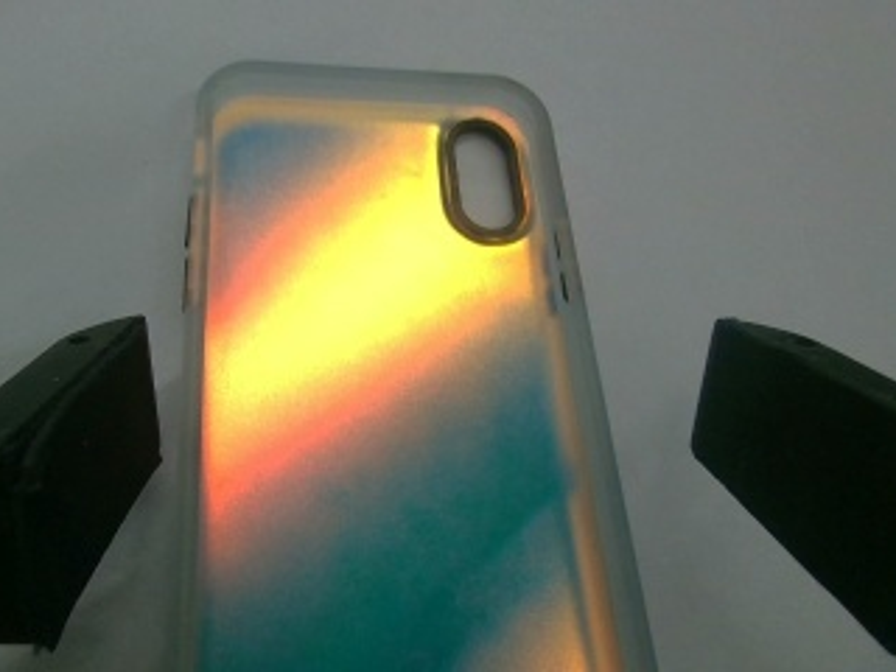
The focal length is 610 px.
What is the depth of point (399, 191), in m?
0.13
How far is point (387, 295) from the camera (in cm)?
12.2
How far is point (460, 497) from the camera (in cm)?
11.0
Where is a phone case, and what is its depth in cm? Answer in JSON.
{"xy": [407, 536], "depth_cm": 10.6}
